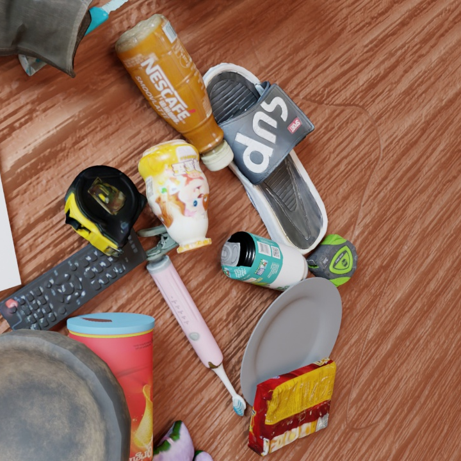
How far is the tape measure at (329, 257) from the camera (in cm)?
77.0
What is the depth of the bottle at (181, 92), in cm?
59.4
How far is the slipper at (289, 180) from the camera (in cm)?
68.3
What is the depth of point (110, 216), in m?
0.522
